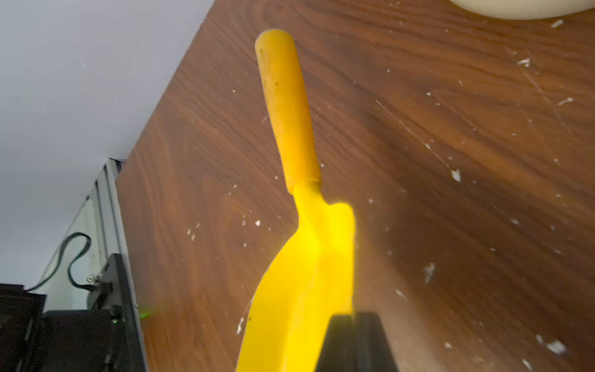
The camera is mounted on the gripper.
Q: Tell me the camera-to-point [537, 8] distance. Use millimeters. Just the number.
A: 141
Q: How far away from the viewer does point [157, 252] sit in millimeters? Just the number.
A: 375
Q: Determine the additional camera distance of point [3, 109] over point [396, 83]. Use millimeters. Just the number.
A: 288
